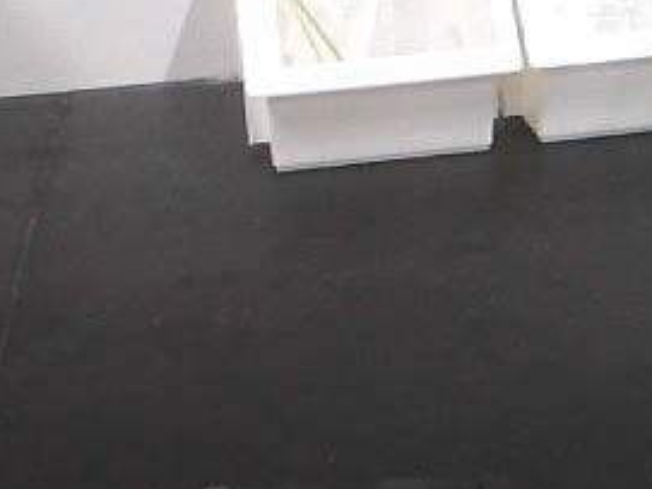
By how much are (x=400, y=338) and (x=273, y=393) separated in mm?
67

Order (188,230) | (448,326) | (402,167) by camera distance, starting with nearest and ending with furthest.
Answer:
(448,326) → (188,230) → (402,167)

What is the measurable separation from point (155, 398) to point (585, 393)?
0.173 meters

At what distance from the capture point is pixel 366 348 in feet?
1.669

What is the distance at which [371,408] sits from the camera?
465mm

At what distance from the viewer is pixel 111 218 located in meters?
0.656

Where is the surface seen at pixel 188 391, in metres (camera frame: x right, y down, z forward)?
(-0.056, 0.060, 0.485)

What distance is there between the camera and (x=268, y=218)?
25.20 inches

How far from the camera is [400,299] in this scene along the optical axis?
0.545m

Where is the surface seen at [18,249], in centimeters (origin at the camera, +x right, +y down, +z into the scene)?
(-16.2, 0.3, 62.7)

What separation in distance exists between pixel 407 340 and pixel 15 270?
0.214 metres

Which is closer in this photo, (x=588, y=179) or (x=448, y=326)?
(x=448, y=326)

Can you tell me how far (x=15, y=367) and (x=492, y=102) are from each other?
32.2 cm

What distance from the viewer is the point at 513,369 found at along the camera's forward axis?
0.484 meters

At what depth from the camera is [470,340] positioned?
1.662 feet

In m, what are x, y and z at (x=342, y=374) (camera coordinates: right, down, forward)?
(0.007, 0.054, 0.489)

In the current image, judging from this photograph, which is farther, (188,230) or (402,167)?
(402,167)

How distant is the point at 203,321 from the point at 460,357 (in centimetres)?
12.1

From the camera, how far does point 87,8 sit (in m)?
0.863

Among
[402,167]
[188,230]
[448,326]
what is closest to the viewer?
[448,326]

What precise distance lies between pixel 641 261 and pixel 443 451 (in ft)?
0.590

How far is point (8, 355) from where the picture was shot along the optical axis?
0.522 meters
